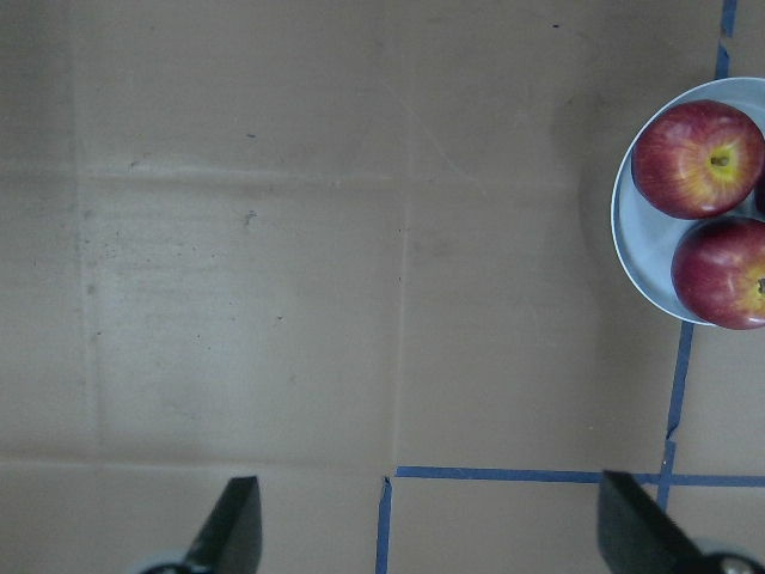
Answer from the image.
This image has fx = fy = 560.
Prompt: In 3D, how far are the fingertips from the apple at <699, 154> (inches)?
Response: 12.2 inches

